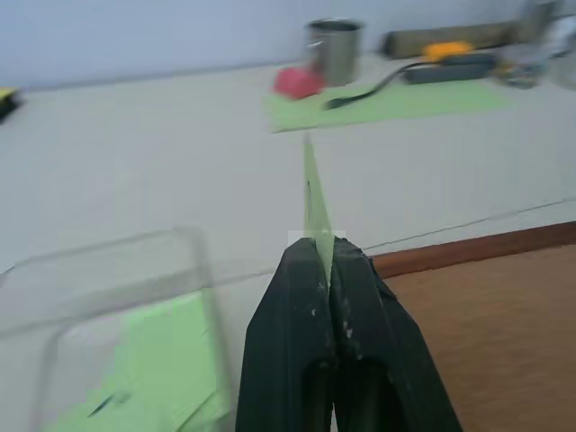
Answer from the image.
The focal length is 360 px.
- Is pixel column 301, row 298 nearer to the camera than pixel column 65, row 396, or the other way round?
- pixel column 301, row 298
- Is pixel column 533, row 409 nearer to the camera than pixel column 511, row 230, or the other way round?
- pixel column 533, row 409
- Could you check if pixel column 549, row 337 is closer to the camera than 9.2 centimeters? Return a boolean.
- false
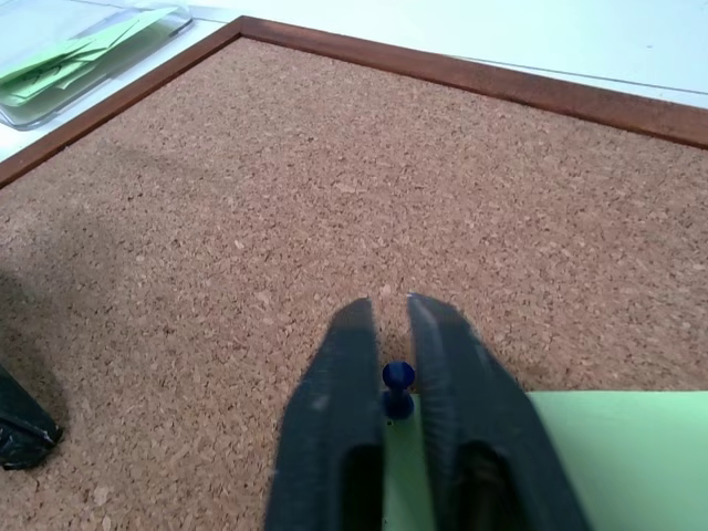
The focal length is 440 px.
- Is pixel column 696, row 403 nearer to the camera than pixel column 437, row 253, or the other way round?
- pixel column 696, row 403
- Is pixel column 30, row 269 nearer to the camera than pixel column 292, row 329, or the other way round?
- pixel column 292, row 329
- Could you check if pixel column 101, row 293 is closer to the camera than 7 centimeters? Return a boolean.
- false
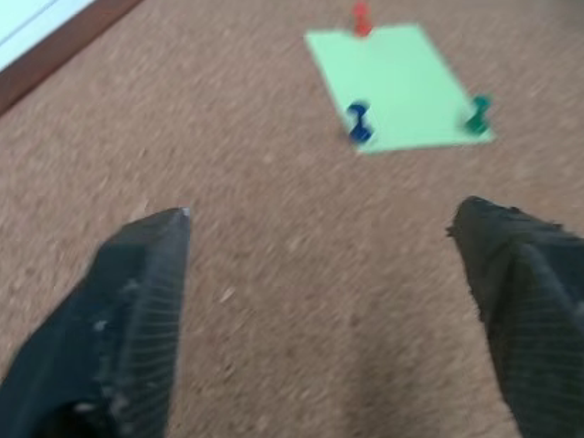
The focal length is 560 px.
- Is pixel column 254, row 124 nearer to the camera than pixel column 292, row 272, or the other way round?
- pixel column 292, row 272
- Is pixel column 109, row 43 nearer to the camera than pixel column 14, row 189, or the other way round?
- pixel column 14, row 189
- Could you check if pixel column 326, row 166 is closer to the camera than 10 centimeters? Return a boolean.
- false
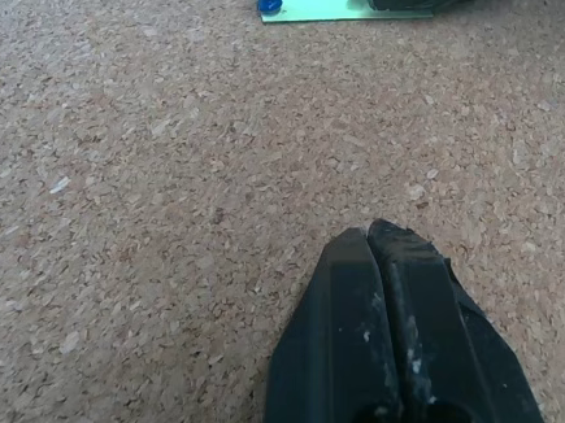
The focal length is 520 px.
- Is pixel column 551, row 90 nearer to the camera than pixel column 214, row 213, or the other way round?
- pixel column 214, row 213
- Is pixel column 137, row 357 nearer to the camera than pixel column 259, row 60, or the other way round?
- pixel column 137, row 357
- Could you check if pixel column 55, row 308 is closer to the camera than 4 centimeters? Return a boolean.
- false
